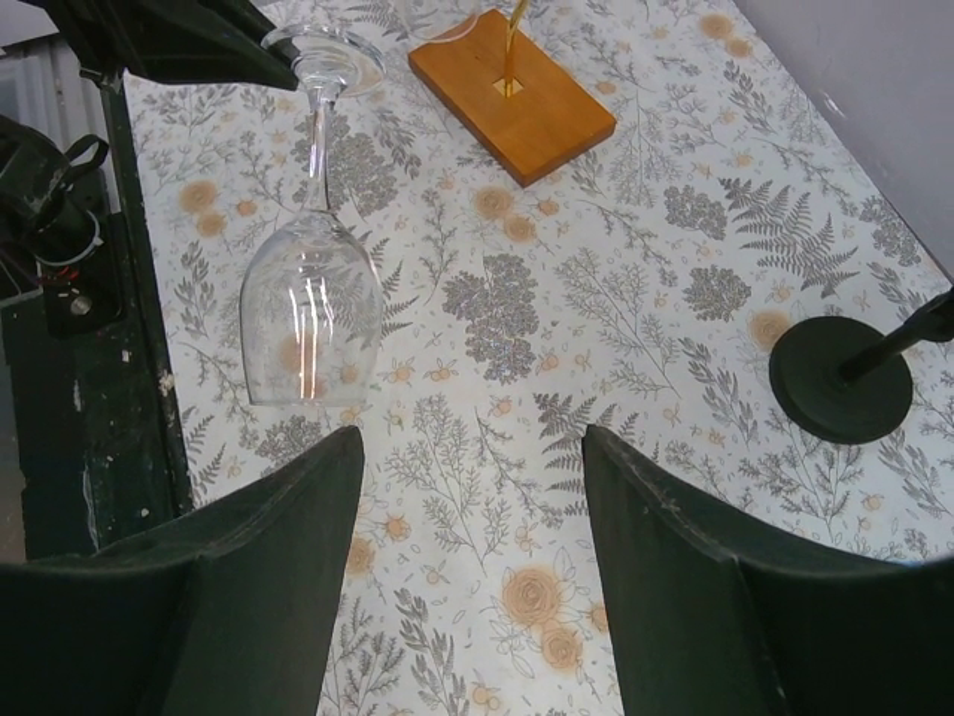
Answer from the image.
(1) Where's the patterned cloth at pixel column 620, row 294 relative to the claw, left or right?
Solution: right
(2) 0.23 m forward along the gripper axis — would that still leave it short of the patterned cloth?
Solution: Yes.
